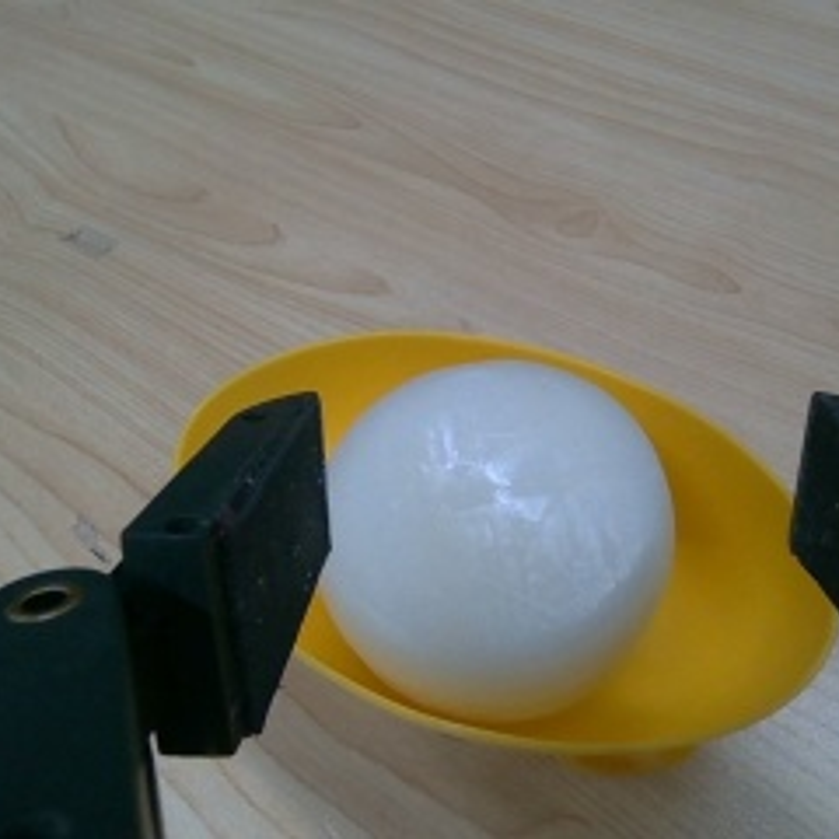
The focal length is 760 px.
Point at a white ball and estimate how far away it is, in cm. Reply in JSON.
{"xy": [501, 515], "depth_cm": 12.7}
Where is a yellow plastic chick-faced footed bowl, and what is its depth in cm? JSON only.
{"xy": [725, 658], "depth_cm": 13.7}
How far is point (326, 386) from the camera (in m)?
0.167
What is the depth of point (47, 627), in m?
0.060
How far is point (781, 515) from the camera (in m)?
0.137
